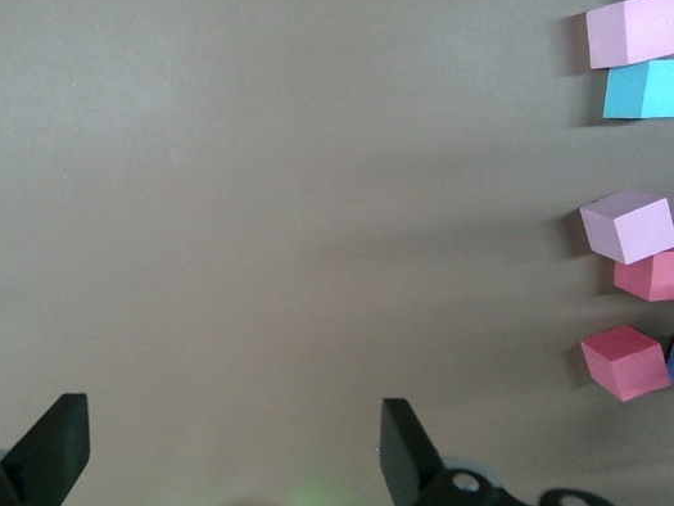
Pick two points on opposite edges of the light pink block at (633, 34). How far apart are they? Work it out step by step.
Actual span ≈ 6.0 cm
Endpoints: (626, 2), (639, 61)
Span in the image = √((639 − 626)² + (61 − 2)²) = 60 px
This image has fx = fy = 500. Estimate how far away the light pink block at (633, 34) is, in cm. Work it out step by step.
Distance from the camera = focal length × actual span ÷ span in the image = 500 × 6.0 ÷ 60 = 50.0 cm
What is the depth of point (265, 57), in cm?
56.5
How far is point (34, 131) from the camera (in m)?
0.583
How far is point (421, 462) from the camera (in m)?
0.115
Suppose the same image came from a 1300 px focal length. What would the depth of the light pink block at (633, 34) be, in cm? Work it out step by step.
Distance from the camera = focal length × actual span ÷ span in the image = 1300 × 6.0 ÷ 60 = 130.0 cm
